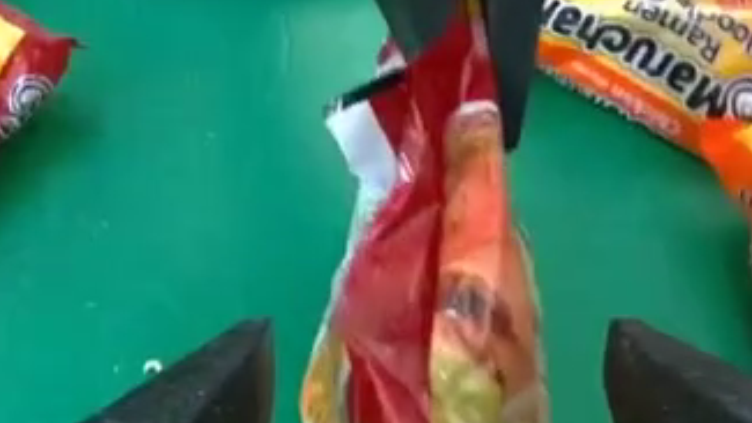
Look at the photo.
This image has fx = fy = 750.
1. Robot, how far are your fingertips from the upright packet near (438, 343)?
Estimated at 15 millimeters.
